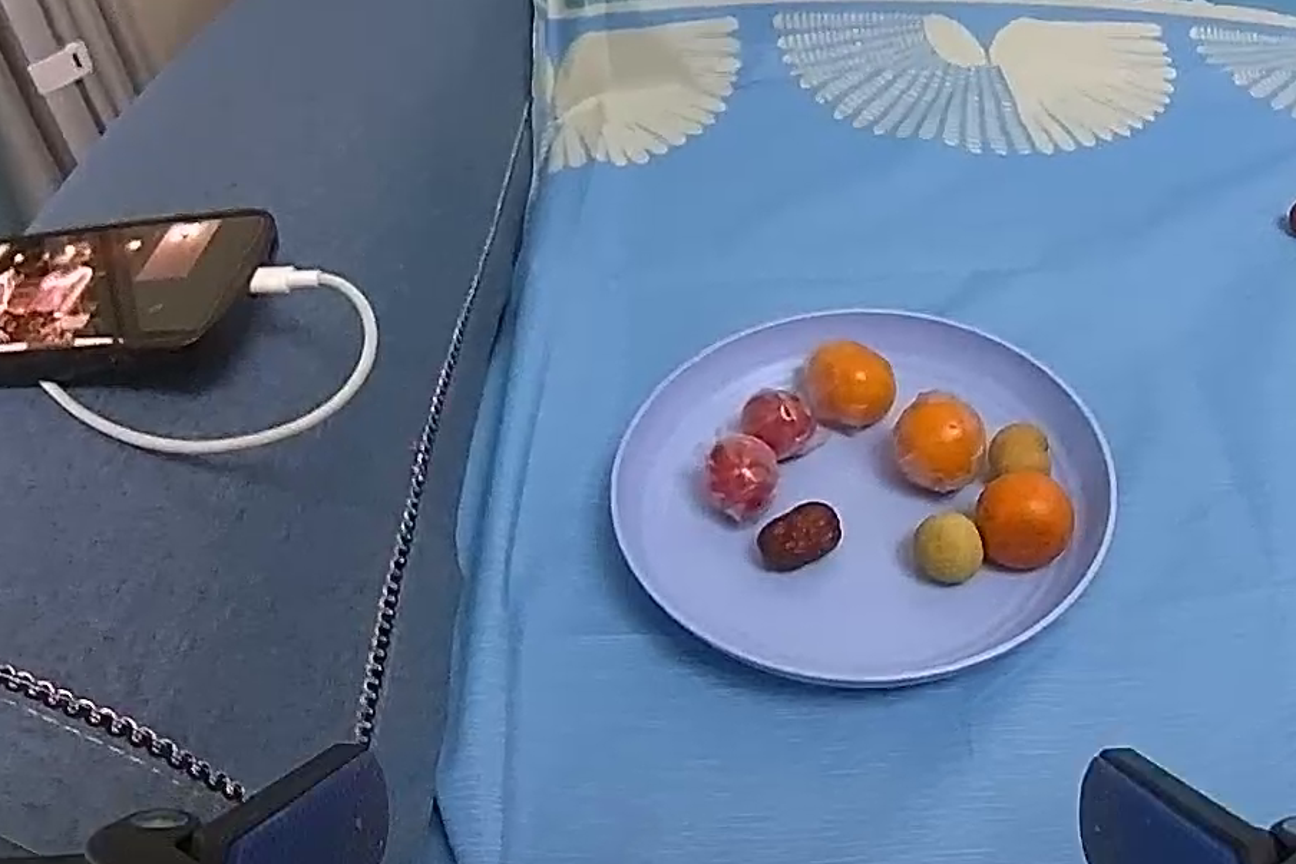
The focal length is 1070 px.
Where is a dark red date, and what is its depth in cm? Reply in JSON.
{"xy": [809, 528], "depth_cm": 40.6}
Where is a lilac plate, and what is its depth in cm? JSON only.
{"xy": [856, 618], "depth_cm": 39.7}
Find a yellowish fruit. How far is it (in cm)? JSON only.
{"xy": [952, 553], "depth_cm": 39.3}
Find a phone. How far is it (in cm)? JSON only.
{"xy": [83, 301], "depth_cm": 29.9}
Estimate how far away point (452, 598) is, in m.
0.401
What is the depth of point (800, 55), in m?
0.679
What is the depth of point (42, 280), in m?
0.309
